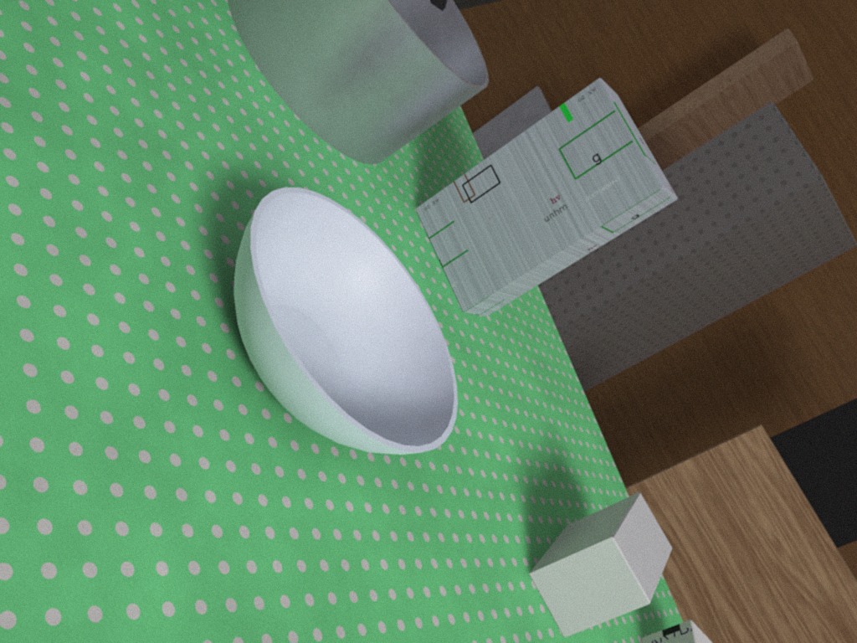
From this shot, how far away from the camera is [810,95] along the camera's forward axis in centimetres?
313.2

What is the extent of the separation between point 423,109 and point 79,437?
0.35m

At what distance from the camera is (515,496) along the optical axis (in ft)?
1.69

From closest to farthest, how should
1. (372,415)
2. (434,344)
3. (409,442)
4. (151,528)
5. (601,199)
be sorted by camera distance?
1. (151,528)
2. (409,442)
3. (372,415)
4. (434,344)
5. (601,199)

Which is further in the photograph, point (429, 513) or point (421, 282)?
point (421, 282)

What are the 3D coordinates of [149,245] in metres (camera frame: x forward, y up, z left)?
(0.355, 0.033, 0.120)

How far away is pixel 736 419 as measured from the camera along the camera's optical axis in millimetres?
3227

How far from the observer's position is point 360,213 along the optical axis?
0.54m

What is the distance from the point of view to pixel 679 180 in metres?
1.90

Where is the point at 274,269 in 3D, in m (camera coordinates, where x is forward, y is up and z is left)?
(0.406, 0.026, 0.075)

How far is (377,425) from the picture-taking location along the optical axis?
40.1cm

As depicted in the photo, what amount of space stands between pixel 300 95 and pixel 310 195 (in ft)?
0.52

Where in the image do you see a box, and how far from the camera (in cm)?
[602, 566], 45.8 cm

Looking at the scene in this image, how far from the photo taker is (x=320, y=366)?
40.6 cm

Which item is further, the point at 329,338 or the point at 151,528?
the point at 329,338

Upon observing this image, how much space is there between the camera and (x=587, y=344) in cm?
213.2

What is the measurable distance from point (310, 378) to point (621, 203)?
29.7 centimetres

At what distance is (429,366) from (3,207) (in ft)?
0.70
